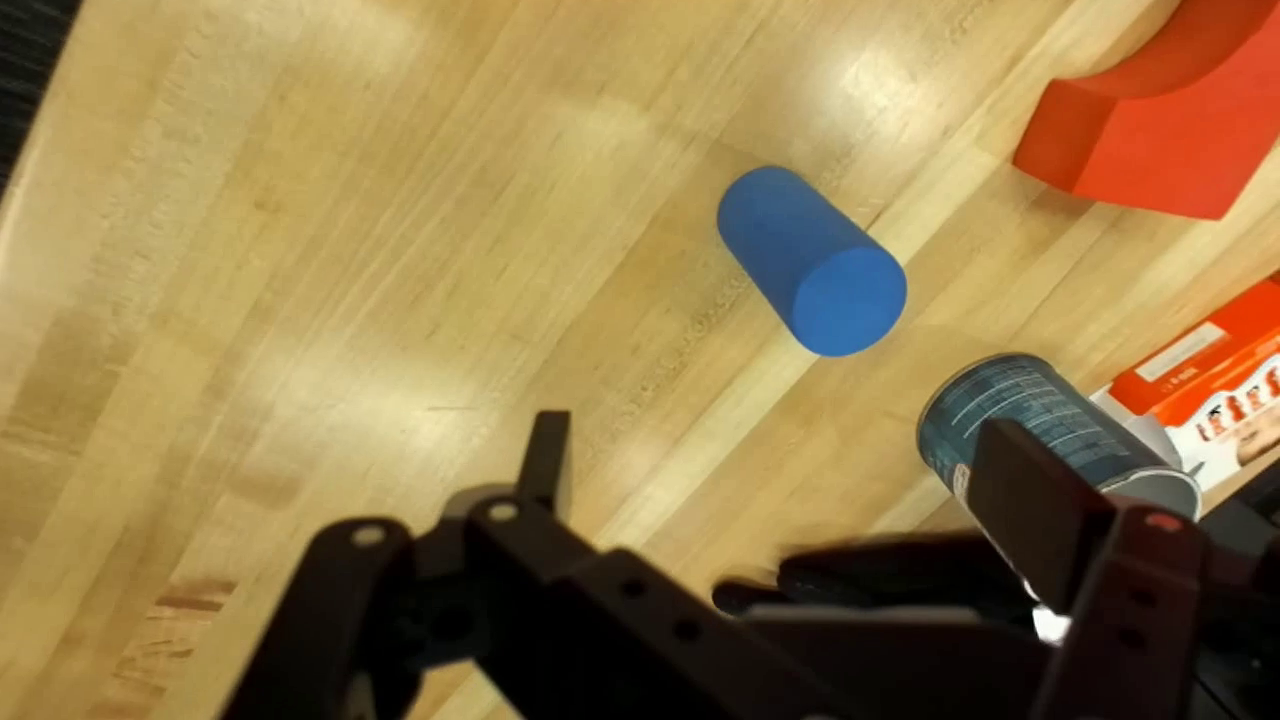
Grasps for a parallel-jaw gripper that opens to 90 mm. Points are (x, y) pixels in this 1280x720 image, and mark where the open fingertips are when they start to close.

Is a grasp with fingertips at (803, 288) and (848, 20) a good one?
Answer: No

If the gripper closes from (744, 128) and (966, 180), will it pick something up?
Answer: No

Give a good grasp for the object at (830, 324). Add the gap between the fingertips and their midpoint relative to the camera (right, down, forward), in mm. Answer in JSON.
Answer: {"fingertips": [[743, 318], [884, 200]], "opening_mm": 59, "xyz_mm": [57, -33, 245]}

